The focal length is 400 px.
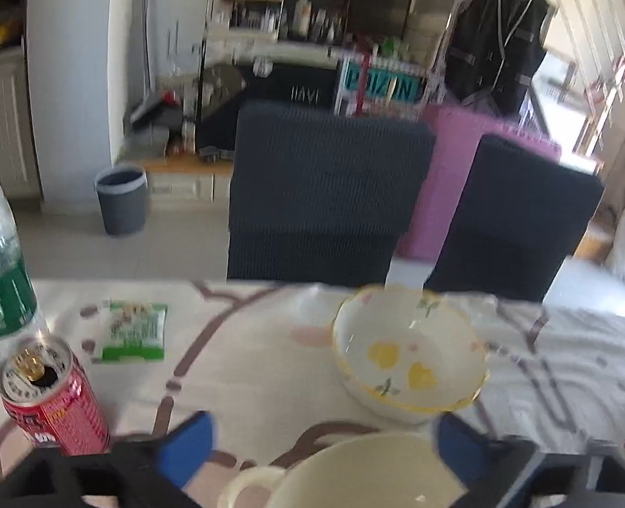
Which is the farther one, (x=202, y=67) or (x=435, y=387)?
(x=202, y=67)

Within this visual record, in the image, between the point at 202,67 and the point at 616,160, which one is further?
the point at 616,160

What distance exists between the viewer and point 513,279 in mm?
1031

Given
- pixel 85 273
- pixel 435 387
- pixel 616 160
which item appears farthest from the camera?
pixel 616 160

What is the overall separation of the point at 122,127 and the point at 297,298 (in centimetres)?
183.3

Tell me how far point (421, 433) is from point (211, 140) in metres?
1.799

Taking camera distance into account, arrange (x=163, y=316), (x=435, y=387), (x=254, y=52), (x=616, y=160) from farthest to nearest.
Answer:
(x=616, y=160) > (x=254, y=52) > (x=163, y=316) > (x=435, y=387)

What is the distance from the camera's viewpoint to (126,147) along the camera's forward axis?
1903 mm

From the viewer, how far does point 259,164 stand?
72.0 cm

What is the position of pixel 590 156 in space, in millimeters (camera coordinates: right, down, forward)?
(1614, -653, 1948)

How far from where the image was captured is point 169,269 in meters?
1.578

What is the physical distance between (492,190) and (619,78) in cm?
168.6

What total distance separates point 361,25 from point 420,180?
153.1 cm

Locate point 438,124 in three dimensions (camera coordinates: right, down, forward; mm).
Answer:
(519, -561, 1594)

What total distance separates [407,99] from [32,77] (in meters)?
1.742

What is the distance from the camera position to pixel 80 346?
0.334 meters

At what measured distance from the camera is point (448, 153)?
1.647 m

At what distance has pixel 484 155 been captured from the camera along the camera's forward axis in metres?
0.848

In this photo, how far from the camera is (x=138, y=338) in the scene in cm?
35.3

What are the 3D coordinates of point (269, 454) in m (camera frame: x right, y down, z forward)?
(-0.034, 0.153, 0.284)

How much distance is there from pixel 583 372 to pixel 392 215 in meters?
0.516

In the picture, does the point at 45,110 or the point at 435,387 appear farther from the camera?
the point at 45,110

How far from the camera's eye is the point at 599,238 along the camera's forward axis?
2317 mm
